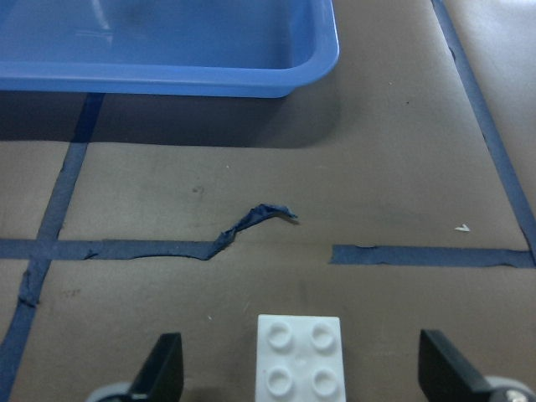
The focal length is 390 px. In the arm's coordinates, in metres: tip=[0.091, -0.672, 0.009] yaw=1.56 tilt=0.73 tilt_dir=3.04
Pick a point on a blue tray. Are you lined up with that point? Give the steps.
Blue tray: at (214, 48)
Spot straight below the gripper: (298, 341)
Gap right in the picture ≈ -0.047 m
Gap up in the picture ≈ 0.193 m
Picture right, in the arm's axes = (cos(yaw), sin(yaw)) = (cos(1.56), sin(1.56)) = (0.011, 1.000)
Picture up, in the arm's axes = (-sin(yaw), cos(yaw)) = (-1.000, 0.011)
Move = gap right * picture right + gap up * picture up = -0.047 * (0.011, 1.000) + 0.193 * (-1.000, 0.011) = (-0.194, -0.045) m
Goal = tip + move = (0.091, -0.672) + (-0.194, -0.045) = (-0.103, -0.717) m
Length of the move = sqrt((-0.194)^2 + (-0.045)^2) = 0.199 m
Lined up (within 0.02 m)? 0.199 >= 0.02, so no
